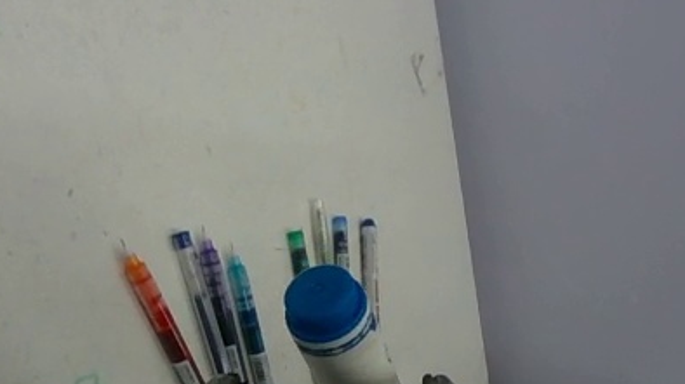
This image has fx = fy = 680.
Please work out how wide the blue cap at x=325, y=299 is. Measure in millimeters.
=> around 15 millimeters
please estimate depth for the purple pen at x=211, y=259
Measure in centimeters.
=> around 36 centimeters
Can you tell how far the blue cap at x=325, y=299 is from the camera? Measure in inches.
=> around 5 inches
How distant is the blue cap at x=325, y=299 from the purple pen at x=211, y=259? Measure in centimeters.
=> around 25 centimeters
